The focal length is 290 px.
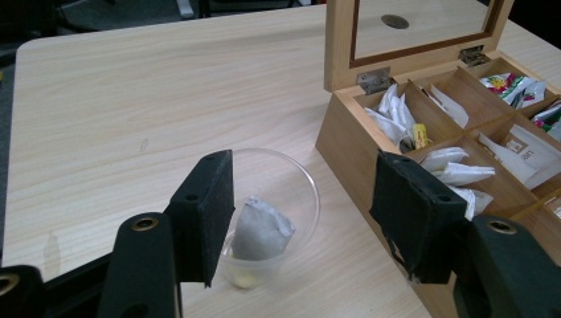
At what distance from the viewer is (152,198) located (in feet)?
0.828

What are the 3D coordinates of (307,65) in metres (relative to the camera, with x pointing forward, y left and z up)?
(0.395, -0.037, 0.129)

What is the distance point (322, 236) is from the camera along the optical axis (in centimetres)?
24.7

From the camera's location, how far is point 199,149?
29.0 cm

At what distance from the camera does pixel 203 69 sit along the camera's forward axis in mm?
367

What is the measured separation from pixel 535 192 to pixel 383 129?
5.97 inches

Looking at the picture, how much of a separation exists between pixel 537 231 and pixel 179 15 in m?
1.858

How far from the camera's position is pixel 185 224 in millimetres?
72

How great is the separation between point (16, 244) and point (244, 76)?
27.4 cm

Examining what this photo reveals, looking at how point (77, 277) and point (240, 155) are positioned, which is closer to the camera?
point (77, 277)

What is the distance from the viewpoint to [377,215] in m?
0.103

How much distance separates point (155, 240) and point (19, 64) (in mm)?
416

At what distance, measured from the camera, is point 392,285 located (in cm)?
22.8

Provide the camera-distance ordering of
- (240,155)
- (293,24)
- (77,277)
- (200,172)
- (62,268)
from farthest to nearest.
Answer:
(293,24), (62,268), (240,155), (200,172), (77,277)

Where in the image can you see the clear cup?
[301, 192]

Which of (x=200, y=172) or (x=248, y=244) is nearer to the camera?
(x=200, y=172)

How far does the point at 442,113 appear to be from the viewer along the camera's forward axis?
0.249 metres

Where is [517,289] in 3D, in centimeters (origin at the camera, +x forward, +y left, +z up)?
(5.0, -4.1, -2.3)
